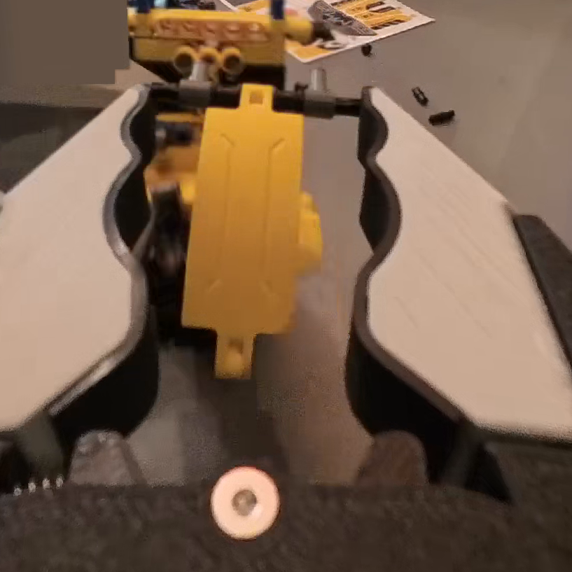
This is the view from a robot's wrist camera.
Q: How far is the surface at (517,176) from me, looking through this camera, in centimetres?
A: 31.2
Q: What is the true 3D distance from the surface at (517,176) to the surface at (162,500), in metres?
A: 0.301
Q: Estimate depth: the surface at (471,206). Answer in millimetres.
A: 96
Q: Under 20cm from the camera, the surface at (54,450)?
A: yes
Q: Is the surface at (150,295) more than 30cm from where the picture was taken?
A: no
